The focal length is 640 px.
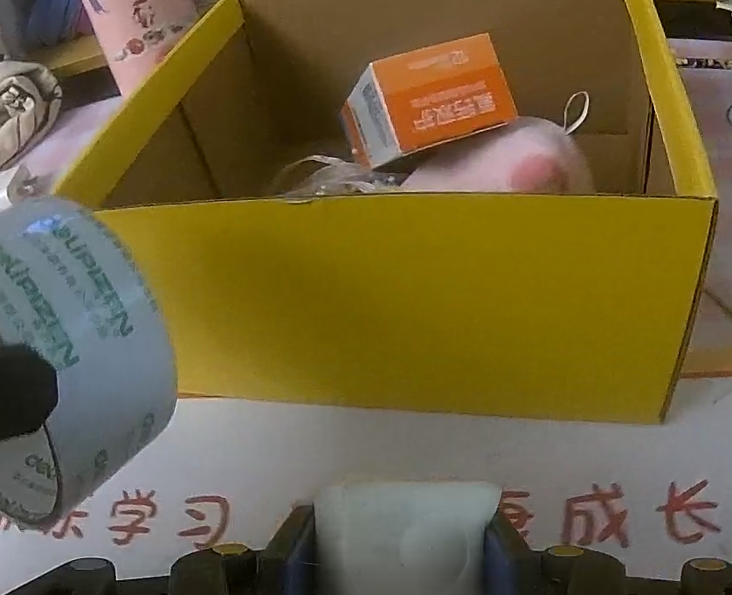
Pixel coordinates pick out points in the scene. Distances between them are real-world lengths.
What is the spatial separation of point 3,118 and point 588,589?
66.2cm

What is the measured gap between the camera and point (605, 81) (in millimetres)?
354

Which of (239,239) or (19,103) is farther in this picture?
(19,103)

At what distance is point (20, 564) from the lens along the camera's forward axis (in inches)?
10.34

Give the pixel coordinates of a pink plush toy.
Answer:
(504,161)

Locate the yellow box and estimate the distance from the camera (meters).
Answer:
(417, 300), 0.222 meters

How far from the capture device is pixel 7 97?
54.0cm

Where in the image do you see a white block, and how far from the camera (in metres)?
[408, 551], 0.113 metres

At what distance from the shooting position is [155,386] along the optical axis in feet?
0.498

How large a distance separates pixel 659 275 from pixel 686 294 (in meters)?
0.013

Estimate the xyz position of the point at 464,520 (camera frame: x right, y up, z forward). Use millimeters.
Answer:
(18, -41, 116)

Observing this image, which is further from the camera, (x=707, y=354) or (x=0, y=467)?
(x=707, y=354)

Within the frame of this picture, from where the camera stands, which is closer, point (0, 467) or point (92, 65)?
point (0, 467)

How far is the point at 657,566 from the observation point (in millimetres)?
209

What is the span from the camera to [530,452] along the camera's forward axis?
254 mm

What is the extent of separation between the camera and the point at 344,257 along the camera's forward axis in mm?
213

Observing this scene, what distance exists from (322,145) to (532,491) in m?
0.273

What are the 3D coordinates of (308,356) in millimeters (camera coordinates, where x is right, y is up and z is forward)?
(-23, -24, 262)

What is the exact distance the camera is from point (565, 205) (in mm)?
178

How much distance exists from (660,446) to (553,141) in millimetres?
133
